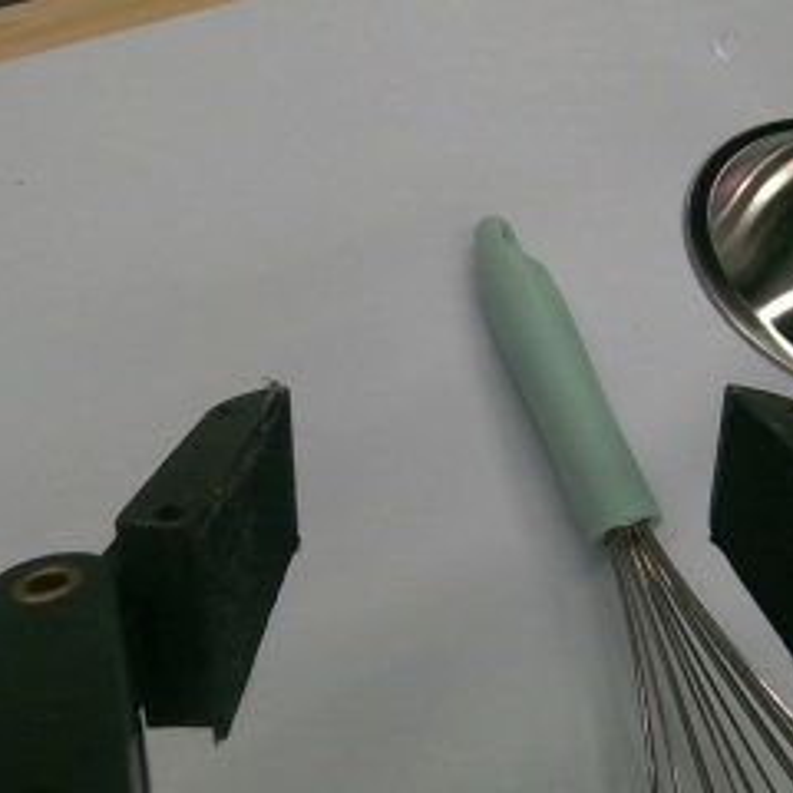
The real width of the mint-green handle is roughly 2.3 centimetres.
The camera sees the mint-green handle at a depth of 21.0 centimetres.
